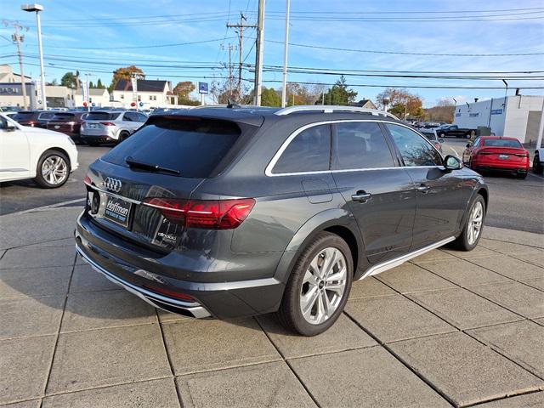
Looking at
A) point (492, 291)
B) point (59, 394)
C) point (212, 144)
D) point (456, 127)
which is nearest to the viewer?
point (59, 394)

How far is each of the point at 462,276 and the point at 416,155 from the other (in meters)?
1.45

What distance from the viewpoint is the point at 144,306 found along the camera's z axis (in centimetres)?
368

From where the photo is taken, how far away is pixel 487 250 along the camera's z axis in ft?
19.1

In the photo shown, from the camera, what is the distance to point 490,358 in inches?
123

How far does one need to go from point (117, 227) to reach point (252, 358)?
1358 millimetres

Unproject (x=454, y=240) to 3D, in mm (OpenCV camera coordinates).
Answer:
(2367, 480, 5535)

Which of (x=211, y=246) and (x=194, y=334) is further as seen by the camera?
(x=194, y=334)

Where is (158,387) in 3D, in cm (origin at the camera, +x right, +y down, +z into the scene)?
(-70, 113, 264)

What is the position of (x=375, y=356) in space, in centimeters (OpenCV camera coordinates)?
(75, 110, 308)

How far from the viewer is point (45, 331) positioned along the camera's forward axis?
10.6 ft

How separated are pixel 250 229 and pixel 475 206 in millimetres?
3949

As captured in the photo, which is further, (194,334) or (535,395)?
(194,334)

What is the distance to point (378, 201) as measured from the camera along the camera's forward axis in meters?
3.70

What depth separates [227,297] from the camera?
275 centimetres

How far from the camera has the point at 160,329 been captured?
10.9 feet

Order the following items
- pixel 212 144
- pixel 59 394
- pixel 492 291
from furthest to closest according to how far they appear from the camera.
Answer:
pixel 492 291 > pixel 212 144 > pixel 59 394

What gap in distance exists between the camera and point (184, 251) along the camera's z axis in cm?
270

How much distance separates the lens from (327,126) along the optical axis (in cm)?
354

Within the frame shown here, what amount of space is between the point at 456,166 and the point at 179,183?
3.45 m

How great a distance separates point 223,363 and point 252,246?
85 cm

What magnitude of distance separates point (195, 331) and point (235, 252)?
989mm

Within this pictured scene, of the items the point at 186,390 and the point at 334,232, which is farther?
the point at 334,232
